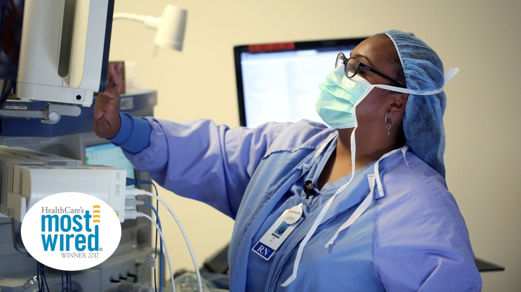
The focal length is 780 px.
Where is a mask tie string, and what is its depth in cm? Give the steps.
Location: (320, 216)
Edge pixels: (285, 285), (355, 120)
Span in pixels = √((355 - 285)² + (285 - 120)²) = 179 px
Actual span ≈ 39.1 cm
Depth = focal length × actual span / span in pixels = 780 × 39.1 / 179 = 170.4 cm
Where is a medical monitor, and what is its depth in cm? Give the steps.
Location: (284, 77)
Edge pixels: (238, 103), (364, 37)
Span in pixels = √((364 - 238)² + (103 - 37)²) = 142 px
Actual span ≈ 43.6 cm
Depth = focal length × actual span / span in pixels = 780 × 43.6 / 142 = 239.5 cm
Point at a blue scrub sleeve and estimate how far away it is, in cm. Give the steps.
Location: (204, 158)
Edge pixels: (125, 155), (308, 131)
Span in pixels = √((308 - 125)² + (155 - 131)²) = 185 px
Actual span ≈ 45.8 cm
Depth = focal length × actual span / span in pixels = 780 × 45.8 / 185 = 193.1 cm
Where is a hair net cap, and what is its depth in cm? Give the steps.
Location: (422, 105)
Edge pixels: (411, 35), (443, 176)
Span in pixels = √((443 - 411)² + (176 - 35)²) = 145 px
Actual span ≈ 33.1 cm
Depth = focal length × actual span / span in pixels = 780 × 33.1 / 145 = 178.1 cm
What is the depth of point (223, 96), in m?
3.195
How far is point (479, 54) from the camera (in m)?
2.990
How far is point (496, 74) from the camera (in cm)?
299.2
